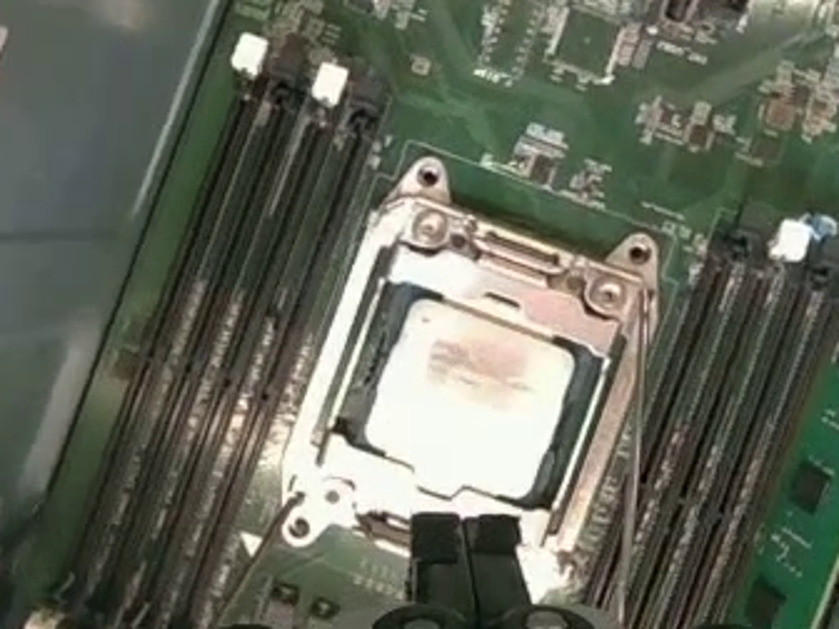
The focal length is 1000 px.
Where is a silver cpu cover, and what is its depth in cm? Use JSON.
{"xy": [480, 358], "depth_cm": 23.9}
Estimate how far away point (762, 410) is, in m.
0.24
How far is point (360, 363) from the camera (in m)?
0.24
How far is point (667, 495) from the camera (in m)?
0.24
